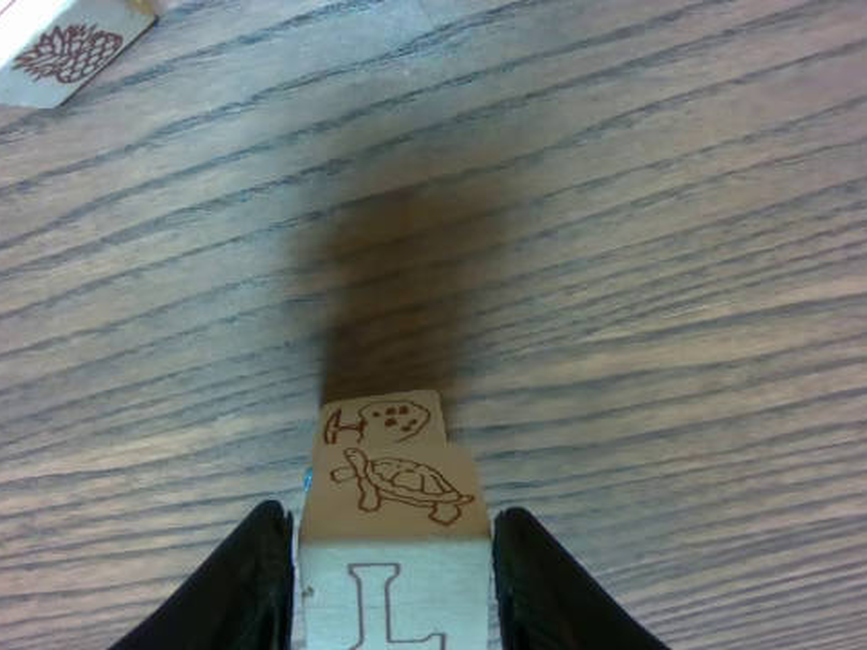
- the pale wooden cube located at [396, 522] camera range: 8.9 centimeters
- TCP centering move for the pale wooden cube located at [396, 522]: left: 0.2 centimeters; up: 0.6 centimeters
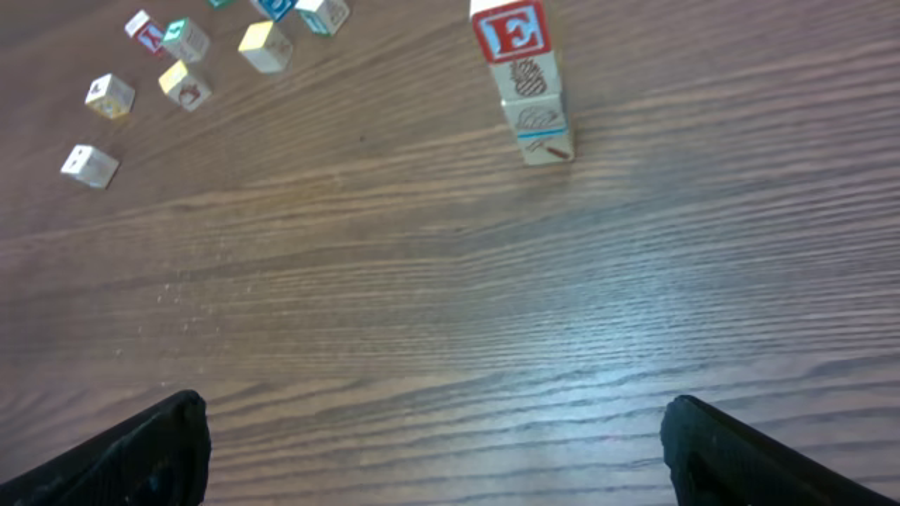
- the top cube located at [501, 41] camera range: 19.8 centimeters
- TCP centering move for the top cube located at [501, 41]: right: 2.3 centimeters; up: 7.2 centimeters
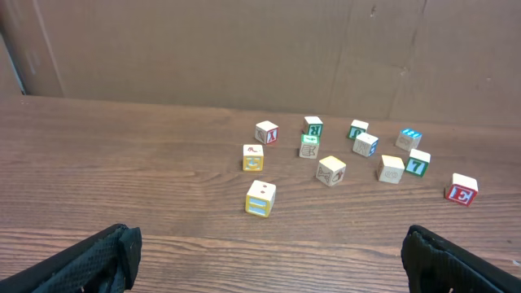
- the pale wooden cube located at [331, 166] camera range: 38.5 centimeters
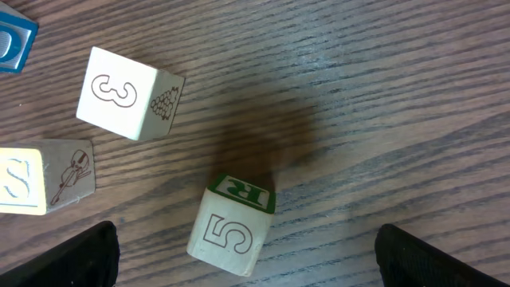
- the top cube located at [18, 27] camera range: 12.8 centimeters
